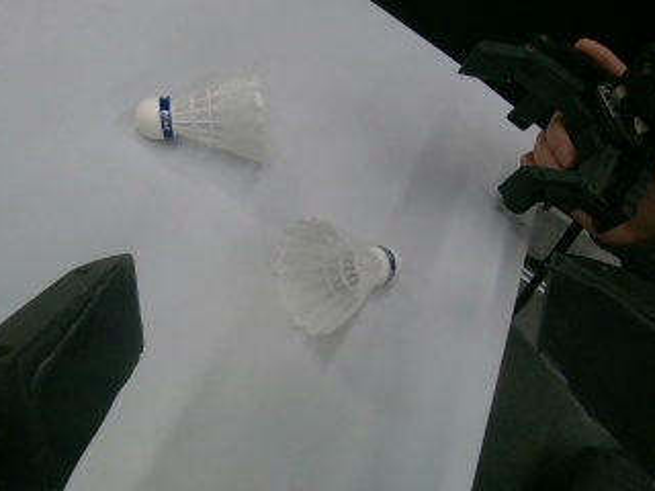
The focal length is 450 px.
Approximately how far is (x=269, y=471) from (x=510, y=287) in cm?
23.2

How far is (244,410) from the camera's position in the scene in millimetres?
225

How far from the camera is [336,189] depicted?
0.326m

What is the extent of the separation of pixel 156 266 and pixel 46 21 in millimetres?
192

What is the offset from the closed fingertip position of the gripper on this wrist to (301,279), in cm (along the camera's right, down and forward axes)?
(-1.8, 1.3, 16.1)

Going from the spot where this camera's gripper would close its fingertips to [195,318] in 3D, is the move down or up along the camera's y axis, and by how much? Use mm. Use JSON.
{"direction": "down", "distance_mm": 32}

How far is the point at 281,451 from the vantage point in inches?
8.77

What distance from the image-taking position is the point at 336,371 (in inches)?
10.13

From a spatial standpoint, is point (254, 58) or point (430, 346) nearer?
point (430, 346)

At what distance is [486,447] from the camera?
40.5cm

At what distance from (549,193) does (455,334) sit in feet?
0.362

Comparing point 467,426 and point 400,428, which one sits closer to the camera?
point 400,428

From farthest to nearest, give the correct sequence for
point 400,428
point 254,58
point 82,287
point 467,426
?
point 254,58, point 467,426, point 400,428, point 82,287

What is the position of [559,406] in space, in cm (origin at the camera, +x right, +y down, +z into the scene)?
(23.4, 16.3, 46.5)

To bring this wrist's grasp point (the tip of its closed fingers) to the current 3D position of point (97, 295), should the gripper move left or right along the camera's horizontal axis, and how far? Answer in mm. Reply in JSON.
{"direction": "left", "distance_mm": 38}

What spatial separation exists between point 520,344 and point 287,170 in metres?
0.324

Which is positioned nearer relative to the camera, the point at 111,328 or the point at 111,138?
the point at 111,328

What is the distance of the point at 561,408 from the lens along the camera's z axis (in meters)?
0.465

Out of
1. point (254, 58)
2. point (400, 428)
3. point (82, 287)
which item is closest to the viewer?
point (82, 287)

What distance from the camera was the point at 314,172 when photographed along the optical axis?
0.323 m

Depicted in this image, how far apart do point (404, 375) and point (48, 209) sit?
0.225 meters

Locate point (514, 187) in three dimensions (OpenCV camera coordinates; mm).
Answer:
(103, -32, 253)

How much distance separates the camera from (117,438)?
194 mm

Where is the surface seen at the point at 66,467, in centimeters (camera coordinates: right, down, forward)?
(-3.7, 3.1, 5.9)

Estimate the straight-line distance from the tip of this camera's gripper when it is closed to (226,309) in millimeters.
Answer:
147

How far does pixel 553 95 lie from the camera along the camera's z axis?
30.7 cm
